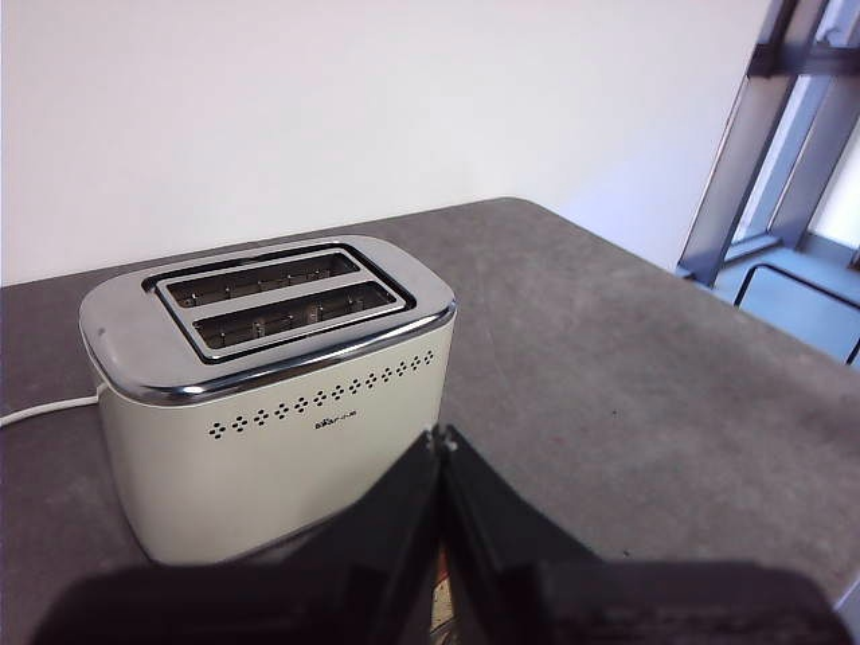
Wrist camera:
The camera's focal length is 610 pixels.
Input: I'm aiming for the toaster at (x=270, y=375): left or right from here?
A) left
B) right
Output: A
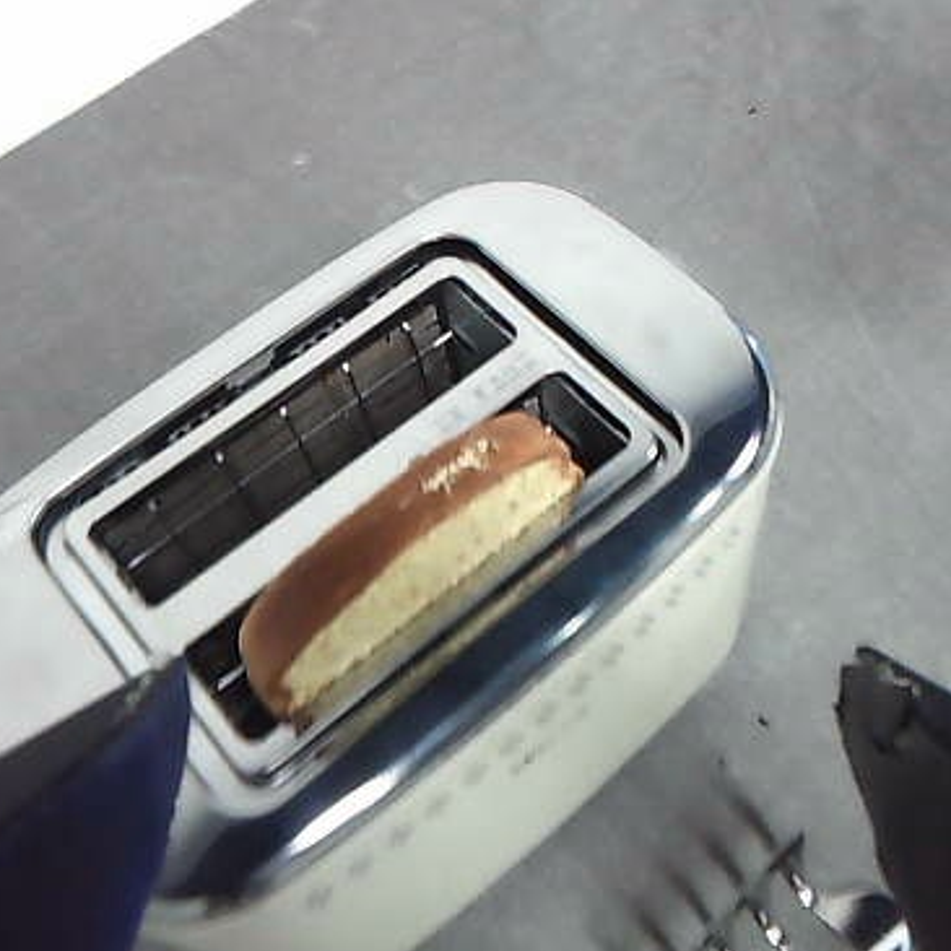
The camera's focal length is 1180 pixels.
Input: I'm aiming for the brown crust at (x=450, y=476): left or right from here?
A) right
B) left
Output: B
